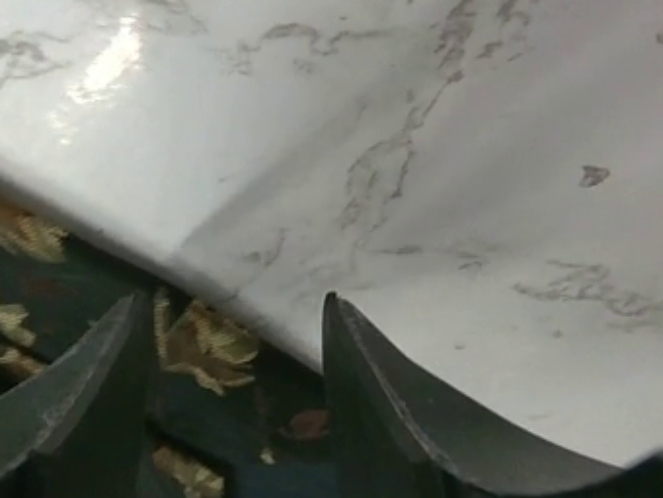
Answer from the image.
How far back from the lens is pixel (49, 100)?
I'd say 5.2in.
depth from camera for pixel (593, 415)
That's 7.6in.
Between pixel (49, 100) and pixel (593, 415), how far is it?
Close to 5.7in.
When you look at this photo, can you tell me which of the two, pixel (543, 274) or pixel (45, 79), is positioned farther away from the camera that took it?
pixel (543, 274)
